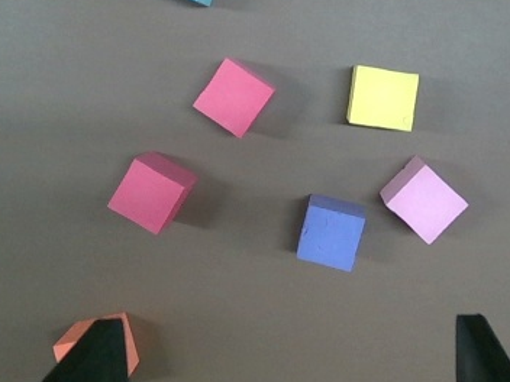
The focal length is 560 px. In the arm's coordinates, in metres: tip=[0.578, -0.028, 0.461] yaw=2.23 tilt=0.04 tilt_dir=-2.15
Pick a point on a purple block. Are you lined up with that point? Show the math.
Purple block: at (333, 225)
Spot straight below the gripper: (321, 141)
Error right in the image ≈ 0.013 m
Error up in the image ≈ -0.080 m
Image right, in the arm's axes = (cos(yaw), sin(yaw)) = (cos(2.23), sin(2.23)) = (-0.612, 0.790)
Image up, in the arm's axes = (-sin(yaw), cos(yaw)) = (-0.790, -0.612)
Move = error right × image right + error up × image up = 0.013 × (-0.612, 0.790) + (-0.080) × (-0.790, -0.612) = (0.055, 0.059) m
New position = tip + move = (0.578, -0.028) + (0.055, 0.059) = (0.633, 0.031) m
Length of the move = √(0.055² + 0.059²) = 0.081 m
Lined up (within 0.02 m)? 0.081 ≥ 0.02, so no
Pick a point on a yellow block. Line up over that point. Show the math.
Yellow block: at (381, 102)
Spot straight below the gripper: (321, 141)
Error right in the image ≈ 0.062 m
Error up in the image ≈ 0.046 m
Image right, in the arm's axes = (cos(yaw), sin(yaw)) = (cos(2.23), sin(2.23)) = (-0.612, 0.790)
Image up, in the arm's axes = (-sin(yaw), cos(yaw)) = (-0.790, -0.612)
Move = error right × image right + error up × image up = 0.062 × (-0.612, 0.790) + 0.046 × (-0.790, -0.612) = (-0.074, 0.021) m
New position = tip + move = (0.578, -0.028) + (-0.074, 0.021) = (0.504, -0.007) m
Length of the move = √((-0.074)² + 0.021²) = 0.077 m
Already lined up (within 0.02 m)? 0.077 ≥ 0.02, so no
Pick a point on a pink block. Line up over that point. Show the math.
Pink block: at (233, 96)
Spot straight below the gripper: (321, 141)
Error right in the image ≈ -0.085 m
Error up in the image ≈ 0.053 m
Image right, in the arm's axes = (cos(yaw), sin(yaw)) = (cos(2.23), sin(2.23)) = (-0.612, 0.790)
Image up, in the arm's axes = (-sin(yaw), cos(yaw)) = (-0.790, -0.612)
Move = error right × image right + error up × image up = -0.085 × (-0.612, 0.790) + 0.053 × (-0.790, -0.612) = (0.010, -0.100) m
New position = tip + move = (0.578, -0.028) + (0.010, -0.100) = (0.588, -0.128) m
Length of the move = √(0.010² + (-0.100)²) = 0.100 m
Already lined up (within 0.02 m)? 0.100 ≥ 0.02, so no
